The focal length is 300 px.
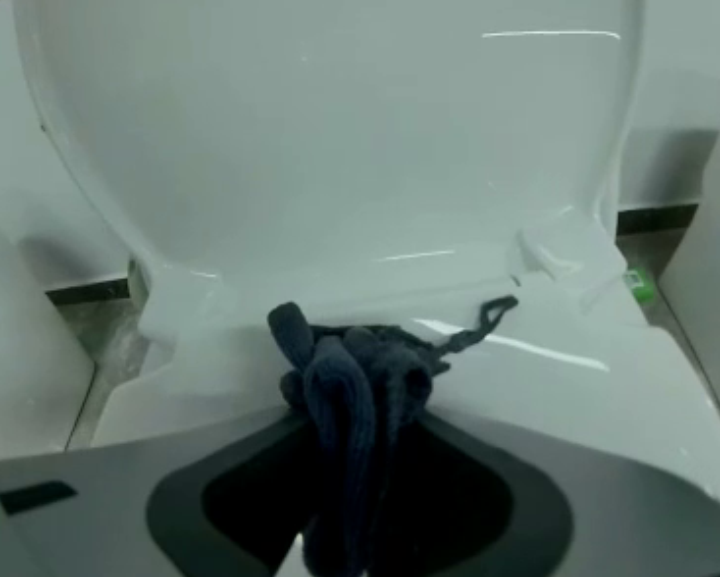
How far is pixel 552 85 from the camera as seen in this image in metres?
0.114

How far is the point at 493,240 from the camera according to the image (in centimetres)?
17.5

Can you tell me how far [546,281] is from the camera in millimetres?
150

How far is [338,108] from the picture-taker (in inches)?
5.13

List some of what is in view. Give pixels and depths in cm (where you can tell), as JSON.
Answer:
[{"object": "toilet seat", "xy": [652, 415]}, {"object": "raised lid", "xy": [334, 52], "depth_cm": 11.3}]

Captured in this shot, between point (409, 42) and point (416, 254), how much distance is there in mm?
117

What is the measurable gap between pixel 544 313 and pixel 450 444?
102 mm

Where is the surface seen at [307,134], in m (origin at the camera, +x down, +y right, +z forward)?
(-0.079, -0.027, 0.139)

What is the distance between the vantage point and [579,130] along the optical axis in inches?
4.98

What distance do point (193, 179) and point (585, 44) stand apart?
0.225 m

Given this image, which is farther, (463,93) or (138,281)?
(138,281)

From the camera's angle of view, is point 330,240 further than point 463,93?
Yes

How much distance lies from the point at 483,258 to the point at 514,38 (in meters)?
0.120

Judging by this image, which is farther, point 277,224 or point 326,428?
point 277,224

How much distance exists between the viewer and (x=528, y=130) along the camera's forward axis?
5.14 inches

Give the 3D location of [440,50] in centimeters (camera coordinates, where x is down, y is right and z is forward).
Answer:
(-11.0, 3.8, 11.0)

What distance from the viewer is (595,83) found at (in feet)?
0.355

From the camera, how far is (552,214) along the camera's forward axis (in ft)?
0.526
